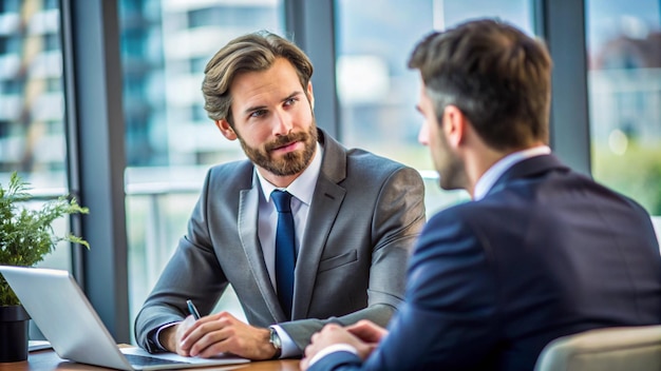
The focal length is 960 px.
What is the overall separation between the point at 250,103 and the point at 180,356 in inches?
32.0

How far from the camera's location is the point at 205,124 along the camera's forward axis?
4668 mm

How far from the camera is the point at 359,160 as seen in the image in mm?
2785

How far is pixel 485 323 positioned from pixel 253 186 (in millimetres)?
1411

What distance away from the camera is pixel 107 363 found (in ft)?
7.15

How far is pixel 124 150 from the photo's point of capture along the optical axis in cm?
398

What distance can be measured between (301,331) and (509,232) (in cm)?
81

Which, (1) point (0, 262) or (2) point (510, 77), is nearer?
(2) point (510, 77)

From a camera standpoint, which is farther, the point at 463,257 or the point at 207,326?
the point at 207,326

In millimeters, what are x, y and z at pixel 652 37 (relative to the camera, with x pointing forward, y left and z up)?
(4523, -1514, 698)

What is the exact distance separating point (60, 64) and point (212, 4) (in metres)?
0.95

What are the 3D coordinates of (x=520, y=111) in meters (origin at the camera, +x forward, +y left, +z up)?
(1.66, -0.33, 0.13)

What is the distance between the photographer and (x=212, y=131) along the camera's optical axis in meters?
4.71

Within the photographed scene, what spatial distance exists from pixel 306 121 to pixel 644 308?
1.31 meters

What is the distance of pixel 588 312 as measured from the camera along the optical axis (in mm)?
1554

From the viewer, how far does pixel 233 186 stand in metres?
2.89

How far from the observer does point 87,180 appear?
401 cm

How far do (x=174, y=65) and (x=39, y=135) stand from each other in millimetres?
829

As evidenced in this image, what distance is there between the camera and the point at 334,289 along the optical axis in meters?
2.65

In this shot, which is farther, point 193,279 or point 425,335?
point 193,279

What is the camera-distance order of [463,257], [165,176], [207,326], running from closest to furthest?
[463,257], [207,326], [165,176]

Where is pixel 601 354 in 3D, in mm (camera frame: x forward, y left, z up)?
(1405, -396, -248)

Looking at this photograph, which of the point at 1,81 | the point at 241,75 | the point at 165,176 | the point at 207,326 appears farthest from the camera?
the point at 165,176
